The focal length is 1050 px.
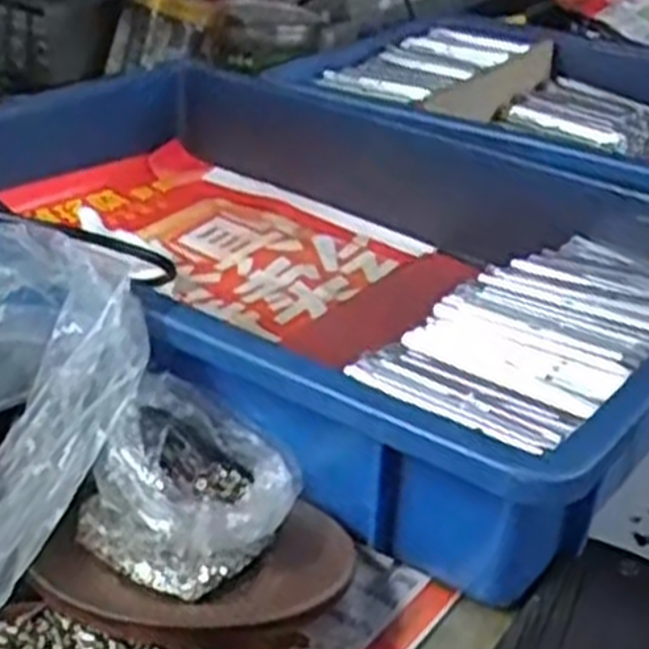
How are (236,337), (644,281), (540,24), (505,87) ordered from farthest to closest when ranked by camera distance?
(540,24), (505,87), (644,281), (236,337)

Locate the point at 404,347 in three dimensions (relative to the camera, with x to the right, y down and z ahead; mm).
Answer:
(34, 10, 453)

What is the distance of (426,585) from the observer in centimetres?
39.0

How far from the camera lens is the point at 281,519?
1.302 ft

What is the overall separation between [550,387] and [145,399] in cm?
16.8

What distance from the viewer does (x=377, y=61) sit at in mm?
817

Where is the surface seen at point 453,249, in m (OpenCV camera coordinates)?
(0.080, -0.046, 0.654)

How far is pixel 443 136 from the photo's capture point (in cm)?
63.8

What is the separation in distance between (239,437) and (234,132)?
366 mm

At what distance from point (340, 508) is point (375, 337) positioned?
16.6cm

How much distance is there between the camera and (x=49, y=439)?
1.242ft

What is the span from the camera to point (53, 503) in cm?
35.3

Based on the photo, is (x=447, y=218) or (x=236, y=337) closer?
(x=236, y=337)

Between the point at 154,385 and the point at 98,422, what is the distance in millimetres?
38

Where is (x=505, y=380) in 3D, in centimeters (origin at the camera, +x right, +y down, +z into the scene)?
(7.7, 2.4, 44.9)

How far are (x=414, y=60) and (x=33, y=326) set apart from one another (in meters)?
0.510

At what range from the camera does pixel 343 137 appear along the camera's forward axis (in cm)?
67.9

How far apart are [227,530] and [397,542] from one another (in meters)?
0.069

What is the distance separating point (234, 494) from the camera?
413 millimetres

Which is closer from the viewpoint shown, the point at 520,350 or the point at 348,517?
the point at 348,517

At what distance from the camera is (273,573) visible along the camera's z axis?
0.376 meters

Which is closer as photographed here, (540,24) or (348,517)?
(348,517)

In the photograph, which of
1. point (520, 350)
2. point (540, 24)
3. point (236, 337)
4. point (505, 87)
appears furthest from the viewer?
point (540, 24)
